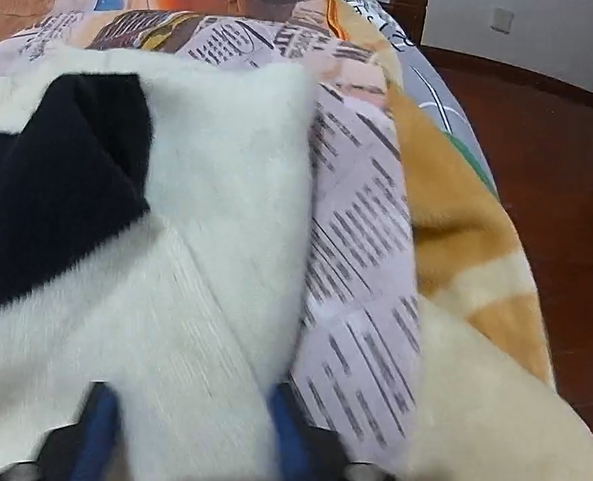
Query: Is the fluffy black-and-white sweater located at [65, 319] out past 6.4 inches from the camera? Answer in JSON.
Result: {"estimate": false}
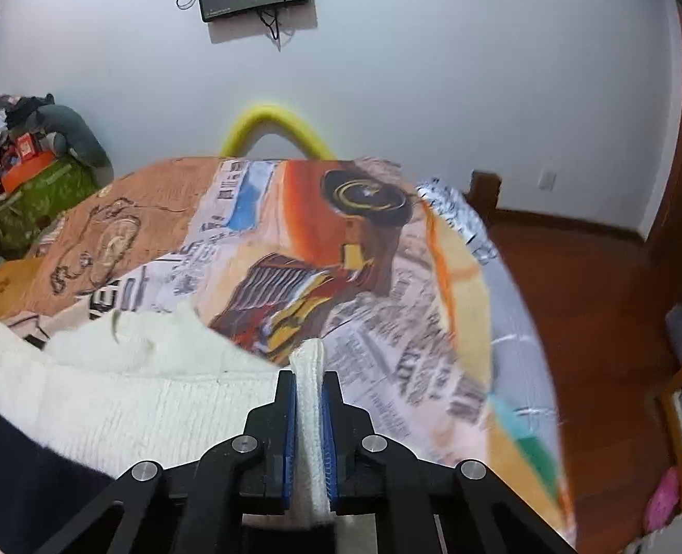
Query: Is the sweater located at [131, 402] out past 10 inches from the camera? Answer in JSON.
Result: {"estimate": false}
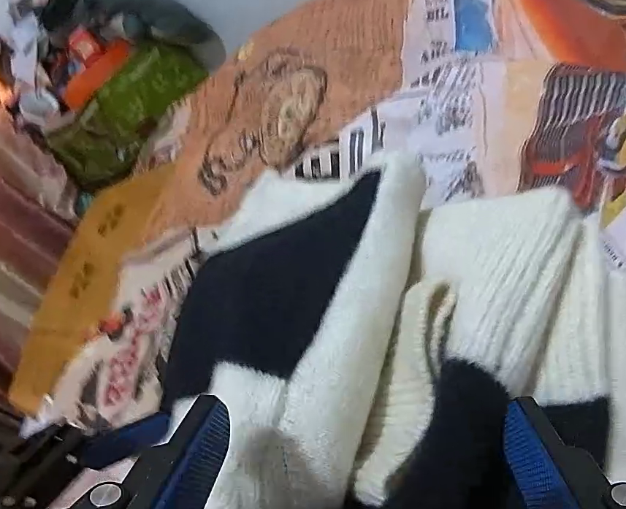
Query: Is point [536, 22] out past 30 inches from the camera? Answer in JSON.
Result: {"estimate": false}
